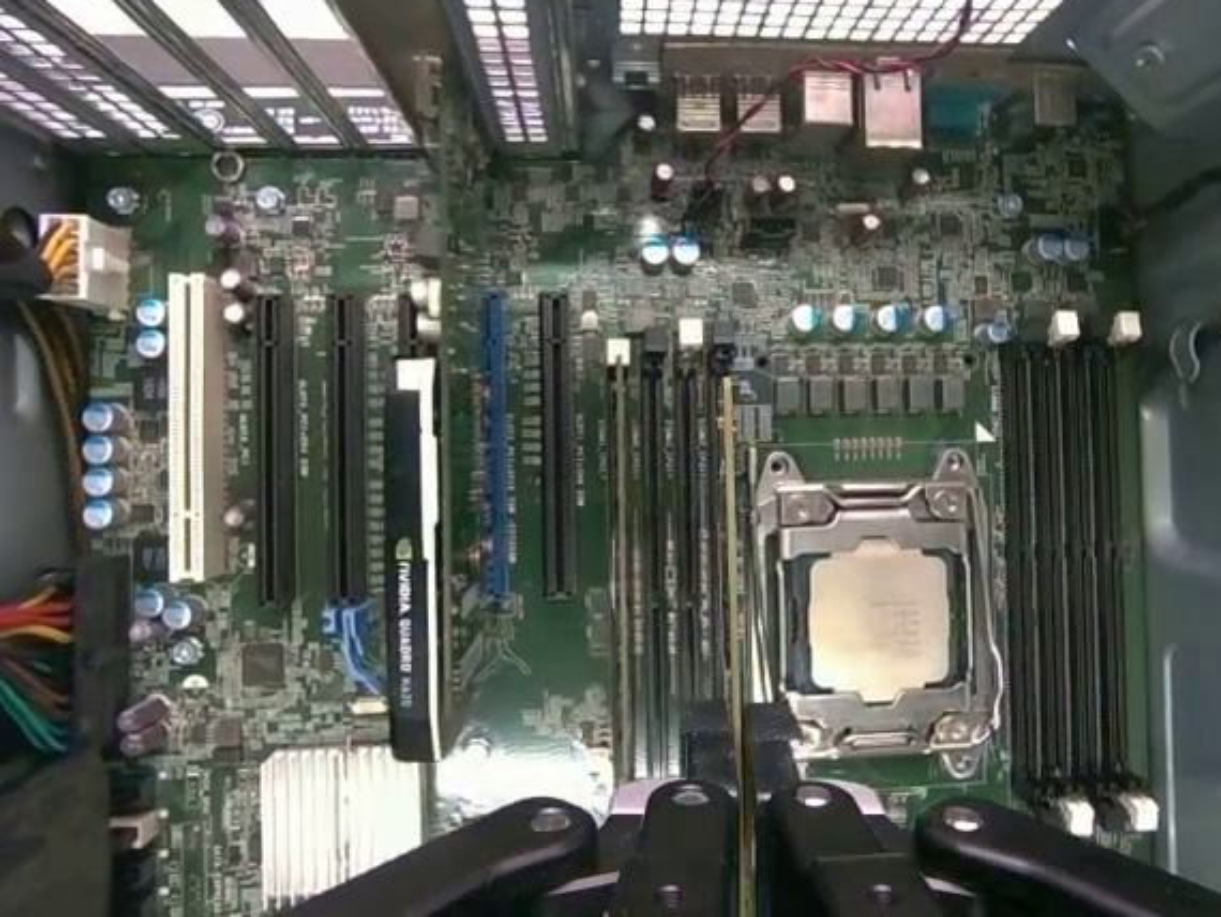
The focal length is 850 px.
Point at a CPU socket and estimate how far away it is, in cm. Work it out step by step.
Position in the image: (875, 615)
Edge pixels: (878, 483), (878, 755)
Size in pixels = 755 - 483 = 272 px
Actual size ≈ 8.3 cm
Distance from the camera = focal length * actual size / size in pixels = 850 * 8.3 / 272 = 25.9 cm
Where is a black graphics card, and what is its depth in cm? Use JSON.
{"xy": [414, 555], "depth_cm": 18.4}
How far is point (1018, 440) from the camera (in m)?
0.265
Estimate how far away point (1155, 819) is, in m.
0.250
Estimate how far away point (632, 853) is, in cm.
10.1
